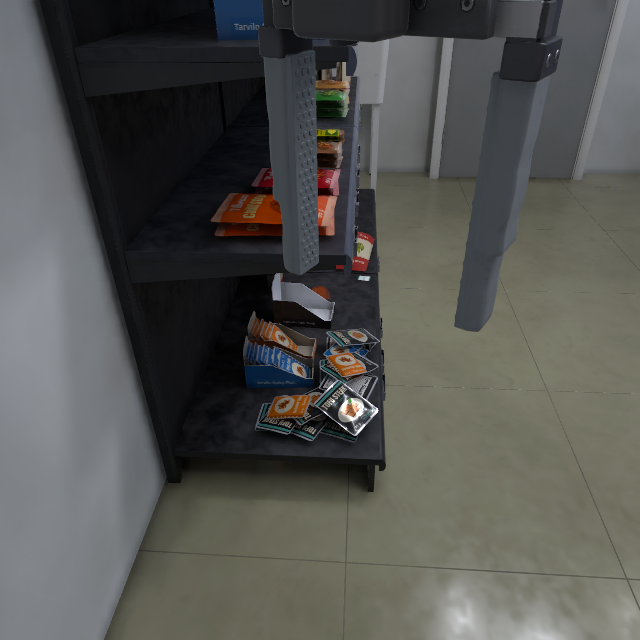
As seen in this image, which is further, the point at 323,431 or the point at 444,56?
the point at 444,56

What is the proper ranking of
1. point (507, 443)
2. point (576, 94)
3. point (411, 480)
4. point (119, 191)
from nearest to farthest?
point (119, 191), point (411, 480), point (507, 443), point (576, 94)

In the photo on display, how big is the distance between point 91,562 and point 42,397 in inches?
14.68

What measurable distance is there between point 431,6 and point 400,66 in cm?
317.0

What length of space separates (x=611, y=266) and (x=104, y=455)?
214.2 centimetres

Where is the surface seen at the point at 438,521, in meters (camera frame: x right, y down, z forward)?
(0.280, 0.477, 1.252)

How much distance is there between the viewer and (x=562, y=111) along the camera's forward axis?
9.757ft

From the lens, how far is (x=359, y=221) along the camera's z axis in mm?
2414

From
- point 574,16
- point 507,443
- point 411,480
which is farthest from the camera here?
point 574,16

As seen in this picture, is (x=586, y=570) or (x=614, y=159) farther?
(x=614, y=159)

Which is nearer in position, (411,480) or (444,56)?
(411,480)

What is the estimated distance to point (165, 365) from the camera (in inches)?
49.54

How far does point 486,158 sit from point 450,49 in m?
3.057

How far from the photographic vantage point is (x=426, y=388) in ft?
5.388

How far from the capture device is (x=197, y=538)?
4.018 ft

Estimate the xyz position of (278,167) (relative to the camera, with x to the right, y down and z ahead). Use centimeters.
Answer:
(-1.9, -6.9, 23.9)

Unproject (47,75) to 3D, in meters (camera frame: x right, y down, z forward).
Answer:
(-0.415, -0.373, 0.806)

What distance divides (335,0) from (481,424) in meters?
1.484

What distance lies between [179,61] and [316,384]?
915mm

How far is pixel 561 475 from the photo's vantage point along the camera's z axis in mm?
1358

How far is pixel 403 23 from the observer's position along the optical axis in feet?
0.535

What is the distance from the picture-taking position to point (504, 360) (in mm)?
1751

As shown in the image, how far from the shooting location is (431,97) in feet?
10.107
